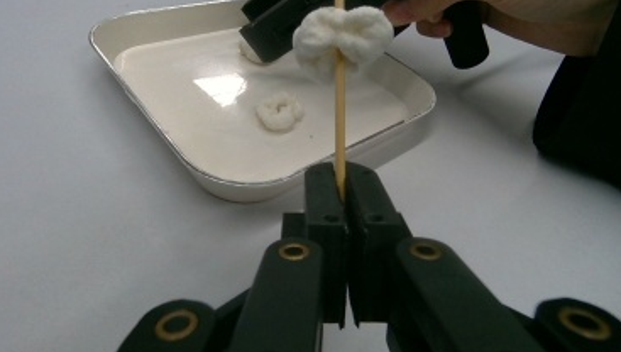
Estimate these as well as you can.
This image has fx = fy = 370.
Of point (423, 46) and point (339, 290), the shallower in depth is point (339, 290).
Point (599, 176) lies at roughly 21 cm from the camera.
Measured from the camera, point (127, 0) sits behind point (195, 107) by 7 cm.
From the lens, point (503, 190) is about 19 cm away.
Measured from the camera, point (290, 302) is 6 cm away.
